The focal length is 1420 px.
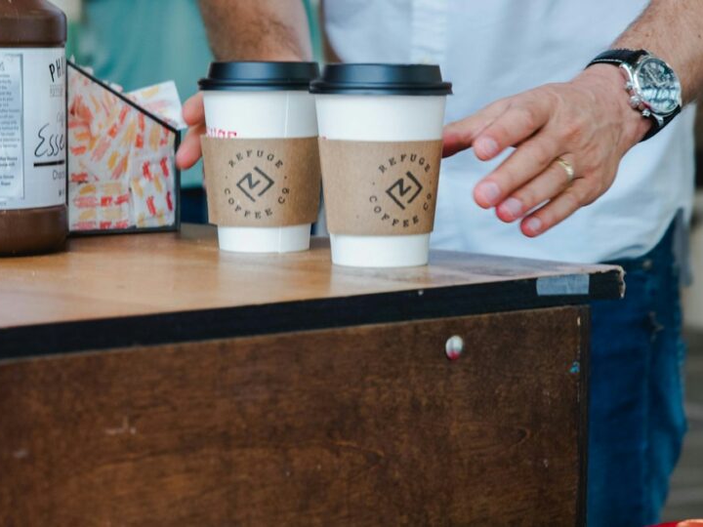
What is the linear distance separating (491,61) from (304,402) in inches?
30.2

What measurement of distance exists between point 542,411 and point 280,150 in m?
0.28

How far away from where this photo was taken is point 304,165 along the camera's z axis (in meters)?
1.11

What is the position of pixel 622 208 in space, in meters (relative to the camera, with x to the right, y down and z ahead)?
(0.29, -0.06, 1.53)

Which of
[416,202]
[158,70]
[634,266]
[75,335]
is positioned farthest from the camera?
[158,70]

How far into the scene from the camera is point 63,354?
775mm

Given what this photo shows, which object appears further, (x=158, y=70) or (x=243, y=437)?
(x=158, y=70)

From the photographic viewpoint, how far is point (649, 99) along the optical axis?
118 cm

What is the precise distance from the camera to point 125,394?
80 cm

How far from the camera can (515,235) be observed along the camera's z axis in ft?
5.11

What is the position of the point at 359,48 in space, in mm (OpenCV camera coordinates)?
(10, -249, 1645)

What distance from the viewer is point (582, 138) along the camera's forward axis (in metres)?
1.10

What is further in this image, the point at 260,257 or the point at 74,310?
the point at 260,257

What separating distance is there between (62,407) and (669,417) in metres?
1.05

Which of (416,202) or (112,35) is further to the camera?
(112,35)

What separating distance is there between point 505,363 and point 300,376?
0.17m

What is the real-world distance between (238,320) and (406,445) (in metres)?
0.16

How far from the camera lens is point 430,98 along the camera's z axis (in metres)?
1.00

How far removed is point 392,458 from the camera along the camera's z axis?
3.03ft

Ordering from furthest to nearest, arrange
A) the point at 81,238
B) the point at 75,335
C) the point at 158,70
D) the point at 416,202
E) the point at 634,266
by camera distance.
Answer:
the point at 158,70 > the point at 634,266 > the point at 81,238 > the point at 416,202 > the point at 75,335

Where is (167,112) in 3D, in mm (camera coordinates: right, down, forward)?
(-181, -149, 1390)

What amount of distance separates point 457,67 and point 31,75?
634 millimetres

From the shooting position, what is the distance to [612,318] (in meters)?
1.53
